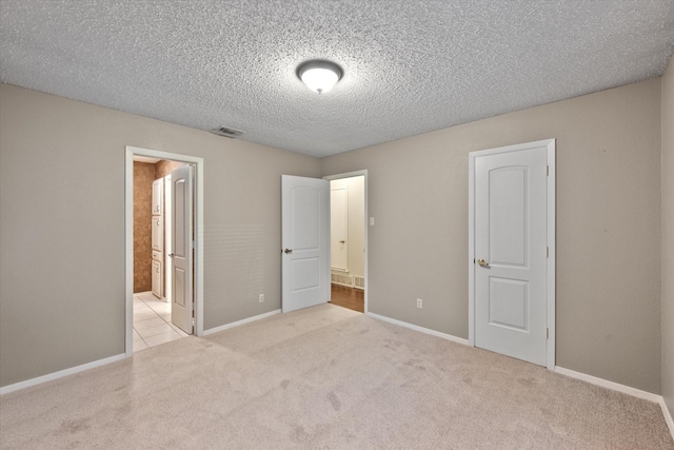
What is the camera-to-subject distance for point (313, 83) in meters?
2.07

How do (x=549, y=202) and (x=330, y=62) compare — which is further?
(x=549, y=202)

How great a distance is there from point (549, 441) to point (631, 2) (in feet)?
8.03

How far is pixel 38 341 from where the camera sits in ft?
7.79

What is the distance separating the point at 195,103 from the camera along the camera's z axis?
2.66 m

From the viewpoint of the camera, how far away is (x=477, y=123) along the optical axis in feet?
10.1

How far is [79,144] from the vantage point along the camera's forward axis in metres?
2.58

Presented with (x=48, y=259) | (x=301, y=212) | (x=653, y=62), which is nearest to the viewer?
(x=653, y=62)

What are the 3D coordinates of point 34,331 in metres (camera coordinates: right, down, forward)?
(-2.48, 0.87, 2.36)

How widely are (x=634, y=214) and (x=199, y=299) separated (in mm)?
4198

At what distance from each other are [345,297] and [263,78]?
3.90 metres

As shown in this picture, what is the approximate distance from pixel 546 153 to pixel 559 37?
1185mm

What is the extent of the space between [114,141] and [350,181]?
3.91 metres

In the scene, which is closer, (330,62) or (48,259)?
(330,62)

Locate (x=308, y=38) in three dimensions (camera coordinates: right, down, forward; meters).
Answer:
(-0.17, -1.11, 1.71)

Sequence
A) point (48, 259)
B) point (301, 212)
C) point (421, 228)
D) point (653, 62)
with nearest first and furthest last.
point (653, 62)
point (48, 259)
point (421, 228)
point (301, 212)

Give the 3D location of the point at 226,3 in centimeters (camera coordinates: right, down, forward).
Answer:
(-55, -111, 145)

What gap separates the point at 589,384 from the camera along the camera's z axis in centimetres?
238

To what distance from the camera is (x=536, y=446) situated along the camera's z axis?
1725 mm

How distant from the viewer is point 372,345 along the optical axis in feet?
10.3

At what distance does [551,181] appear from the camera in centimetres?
257

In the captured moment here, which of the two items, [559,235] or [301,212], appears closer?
[559,235]

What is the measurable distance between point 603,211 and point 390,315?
2492mm
